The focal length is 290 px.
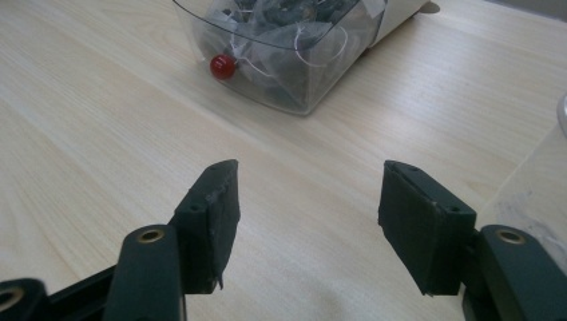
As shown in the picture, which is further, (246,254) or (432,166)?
(432,166)

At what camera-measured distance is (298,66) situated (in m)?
0.18

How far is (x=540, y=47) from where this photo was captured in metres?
0.32

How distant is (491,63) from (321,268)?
27.9cm

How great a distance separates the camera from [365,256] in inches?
6.03

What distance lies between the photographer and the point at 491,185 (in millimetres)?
189

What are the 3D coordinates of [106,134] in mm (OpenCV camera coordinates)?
(-121, -18, 198)

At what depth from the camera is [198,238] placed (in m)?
0.07

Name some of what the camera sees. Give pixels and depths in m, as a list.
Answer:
- drawer [281, 54]: 0.175 m

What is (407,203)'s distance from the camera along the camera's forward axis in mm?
84

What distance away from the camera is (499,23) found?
1.147ft

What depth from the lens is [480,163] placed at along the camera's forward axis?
0.20 m

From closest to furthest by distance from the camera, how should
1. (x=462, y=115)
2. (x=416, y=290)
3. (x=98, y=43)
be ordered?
(x=416, y=290) < (x=462, y=115) < (x=98, y=43)

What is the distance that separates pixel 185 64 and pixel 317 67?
13.0 cm

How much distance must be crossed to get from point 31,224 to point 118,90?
0.12 m

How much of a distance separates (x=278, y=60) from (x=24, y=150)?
0.17 m

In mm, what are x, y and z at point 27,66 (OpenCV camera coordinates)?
(-214, -79, 242)

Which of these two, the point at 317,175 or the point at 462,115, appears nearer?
the point at 317,175
